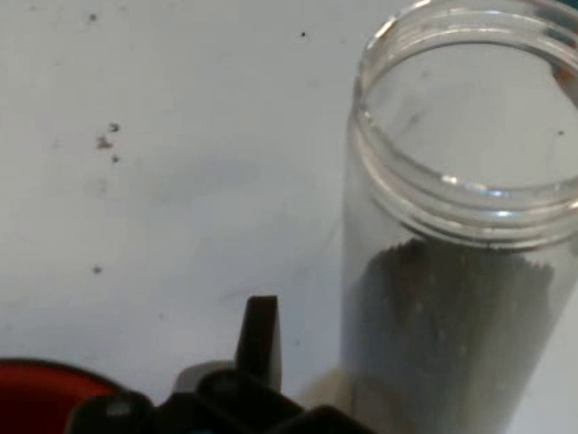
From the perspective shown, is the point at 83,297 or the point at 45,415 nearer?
the point at 45,415

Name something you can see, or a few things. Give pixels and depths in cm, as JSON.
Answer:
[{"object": "jar", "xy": [483, 245], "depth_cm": 18.2}]

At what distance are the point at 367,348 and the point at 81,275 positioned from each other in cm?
16.2

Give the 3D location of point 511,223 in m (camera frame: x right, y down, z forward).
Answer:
(0.047, 0.001, 0.175)

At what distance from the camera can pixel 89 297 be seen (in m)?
0.36

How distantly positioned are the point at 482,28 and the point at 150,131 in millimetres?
244

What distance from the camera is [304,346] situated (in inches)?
13.48

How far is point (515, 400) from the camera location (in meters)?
0.29

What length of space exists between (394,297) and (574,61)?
0.07 m

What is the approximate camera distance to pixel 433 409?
26.1 centimetres

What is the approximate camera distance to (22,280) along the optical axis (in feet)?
1.21

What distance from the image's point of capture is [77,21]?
46.4cm

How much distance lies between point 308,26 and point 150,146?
11.4 cm

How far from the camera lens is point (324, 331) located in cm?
34.6

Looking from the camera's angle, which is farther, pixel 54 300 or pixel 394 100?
pixel 54 300

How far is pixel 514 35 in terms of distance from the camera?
0.659 ft

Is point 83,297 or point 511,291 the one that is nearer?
point 511,291

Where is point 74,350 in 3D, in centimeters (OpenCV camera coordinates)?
(-8.8, 5.5, 34.8)
